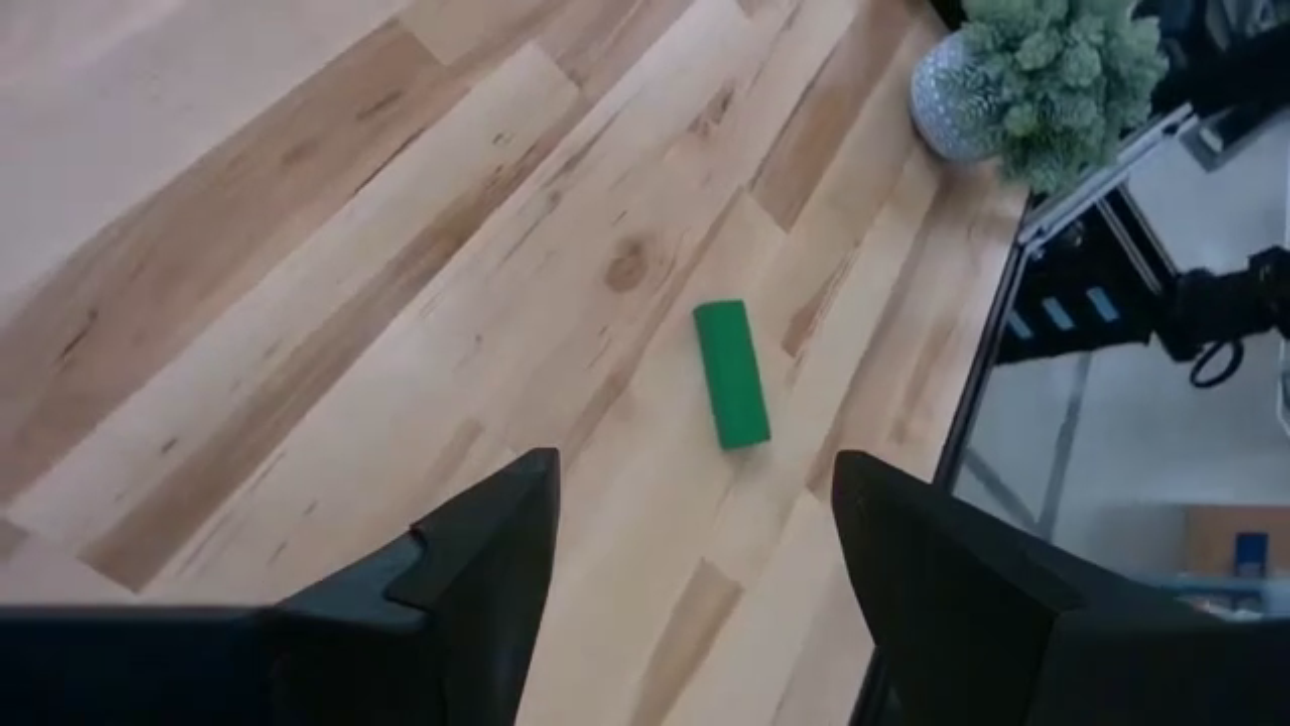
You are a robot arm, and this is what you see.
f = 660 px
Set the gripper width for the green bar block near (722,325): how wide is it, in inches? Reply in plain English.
A grasp on the green bar block near (722,325) requires a jaw opening of about 1.1in.
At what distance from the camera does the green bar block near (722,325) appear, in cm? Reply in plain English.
From the viewpoint of this photo, the green bar block near (722,325) is 34.0cm away.
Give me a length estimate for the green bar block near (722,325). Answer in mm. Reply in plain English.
The longest visible dimension of the green bar block near (722,325) is 77mm.
